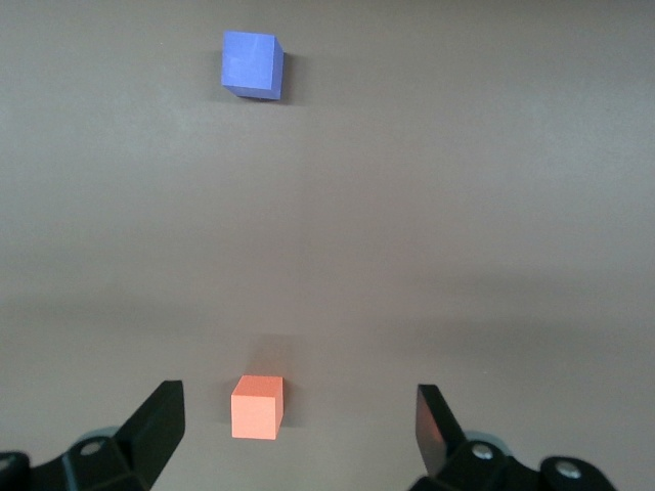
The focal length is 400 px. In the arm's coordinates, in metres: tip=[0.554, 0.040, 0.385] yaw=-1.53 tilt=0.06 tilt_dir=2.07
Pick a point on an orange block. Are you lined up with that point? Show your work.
Orange block: at (256, 406)
Going straight down, the gripper lands at: (334, 250)
Offset right in the image ≈ -0.105 m
Offset up in the image ≈ -0.205 m
Image right, in the arm's axes = (cos(yaw), sin(yaw)) = (cos(-1.53), sin(-1.53)) = (0.041, -0.999)
Image up, in the arm's axes = (-sin(yaw), cos(yaw)) = (0.999, 0.041)
Move = offset right · image right + offset up · image up = -0.105 · (0.041, -0.999) + (-0.205) · (0.999, 0.041) = (-0.209, 0.096) m
Target = tip + move = (0.554, 0.040) + (-0.209, 0.096) = (0.345, 0.136) m
Distance to move = √((-0.209)² + 0.096²) = 0.230 m
Lined up (within 0.02 m)? 0.230 ≥ 0.02, so no
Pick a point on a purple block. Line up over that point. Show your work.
Purple block: at (251, 63)
Going straight down, the gripper lands at: (334, 250)
Offset right in the image ≈ -0.090 m
Offset up in the image ≈ 0.228 m
Image right, in the arm's axes = (cos(yaw), sin(yaw)) = (cos(-1.53), sin(-1.53)) = (0.041, -0.999)
Image up, in the arm's axes = (-sin(yaw), cos(yaw)) = (0.999, 0.041)
Move = offset right · image right + offset up · image up = -0.090 · (0.041, -0.999) + 0.228 · (0.999, 0.041) = (0.224, 0.099) m
Target = tip + move = (0.554, 0.040) + (0.224, 0.099) = (0.778, 0.139) m
Distance to move = √(0.224² + 0.099²) = 0.245 m
Lined up to begin with (within 0.02 m)? 0.245 ≥ 0.02, so no
